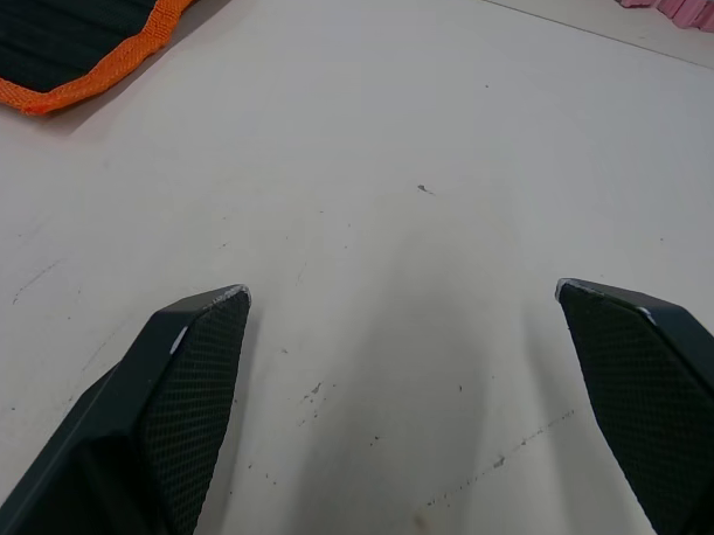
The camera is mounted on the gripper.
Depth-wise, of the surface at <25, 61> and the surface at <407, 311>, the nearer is the surface at <407, 311>.
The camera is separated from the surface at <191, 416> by 2.8 inches.
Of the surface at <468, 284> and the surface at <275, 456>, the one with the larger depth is the surface at <468, 284>.
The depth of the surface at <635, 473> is 3.0 inches.
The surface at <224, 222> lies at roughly 5.2 inches from the camera.
